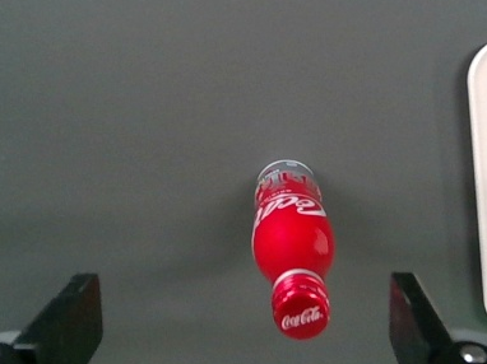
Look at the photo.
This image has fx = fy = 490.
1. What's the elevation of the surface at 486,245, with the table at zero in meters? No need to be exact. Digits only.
0.00
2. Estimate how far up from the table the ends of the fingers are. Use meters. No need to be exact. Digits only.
0.25
